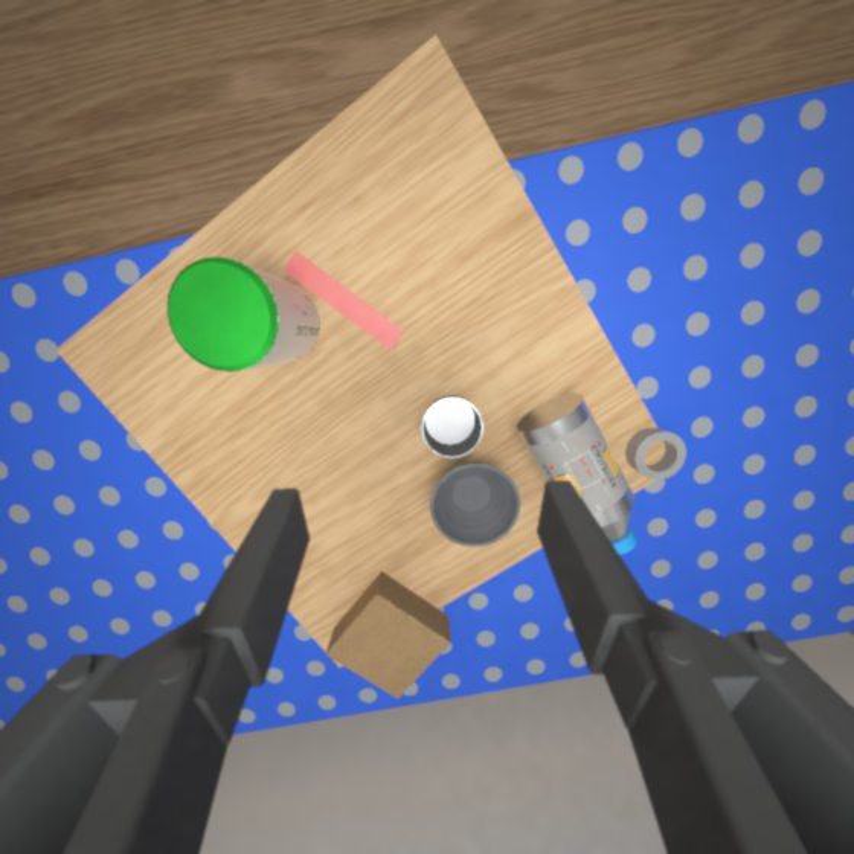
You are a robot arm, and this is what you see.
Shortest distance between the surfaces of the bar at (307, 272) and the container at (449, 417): 2.5 inches
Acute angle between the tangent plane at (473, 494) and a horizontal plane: 0°
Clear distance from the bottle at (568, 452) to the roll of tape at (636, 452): 0.8 inches
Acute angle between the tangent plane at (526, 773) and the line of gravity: 0°
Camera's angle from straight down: 13°
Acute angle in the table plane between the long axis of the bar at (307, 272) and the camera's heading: 53°
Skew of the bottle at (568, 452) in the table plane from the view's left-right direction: 59°
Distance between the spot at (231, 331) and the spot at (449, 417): 8.0 inches
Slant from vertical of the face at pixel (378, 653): 90°
